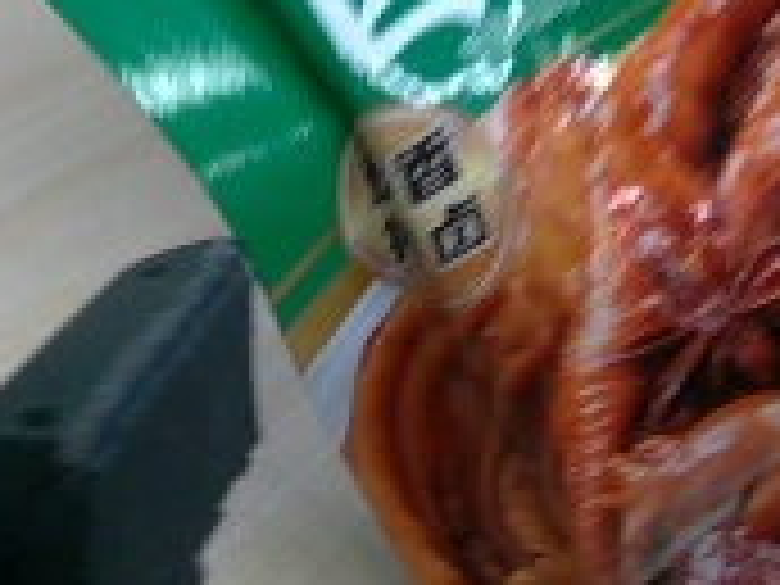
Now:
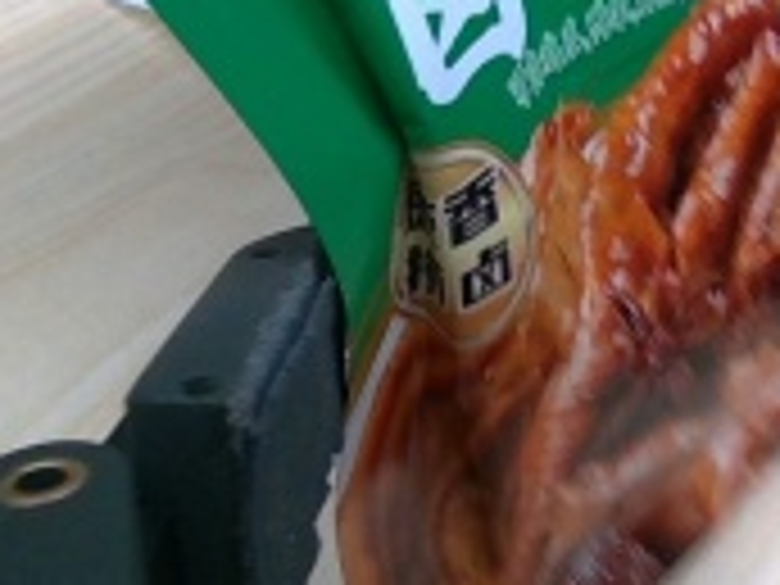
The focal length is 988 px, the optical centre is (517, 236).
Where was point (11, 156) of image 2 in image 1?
[71, 190]
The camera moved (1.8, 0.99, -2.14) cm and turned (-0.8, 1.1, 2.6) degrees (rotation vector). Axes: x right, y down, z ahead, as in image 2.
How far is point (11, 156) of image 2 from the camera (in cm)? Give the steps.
Match in image 1: (71, 190)
Lens distortion: small
Without the rotation = (71, 190) rotated by (0.8, -1.1, -2.6) degrees = (46, 197)
Parallax in y = 197 - 156 = 41 px
Pixels from centre = 197 - 236 = -39 px
Depth = (focal length * move down - pixels from centre * move ahead) / parallax = (988 * 0.99 - (-39) * (-2.14)) / 41 = (978.12 - 83.46) / 41 = 894.66 / 41 = 21.8 cm
